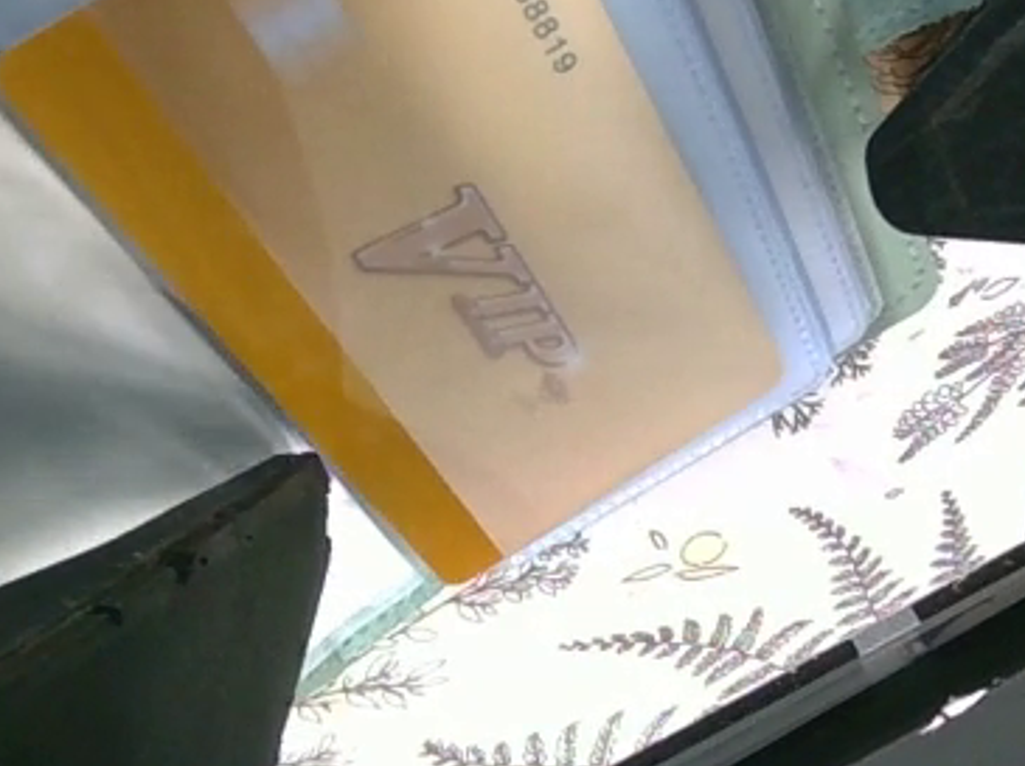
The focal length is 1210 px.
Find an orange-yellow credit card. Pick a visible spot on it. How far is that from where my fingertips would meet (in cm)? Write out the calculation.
Where the fingertips would meet: at (667, 485), depth: about 14.9 cm
Orange-yellow credit card: at (335, 108), depth: about 12.4 cm
Ahead = object depth - fingertip depth = 12.4 - 14.9 = -2.5 cm
Right of the fingertips: about -3.4 cm
Down from the fingertips: about -4.2 cm
Straight-line distance = sqrt(ahead^2 + right^2 + down^2) = sqrt((-2.5)^2 + (-3.4)^2 + (-4.2)^2) = 6.0 cm
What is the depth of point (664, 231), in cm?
14.9
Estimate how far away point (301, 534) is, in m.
0.14
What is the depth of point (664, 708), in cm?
21.2
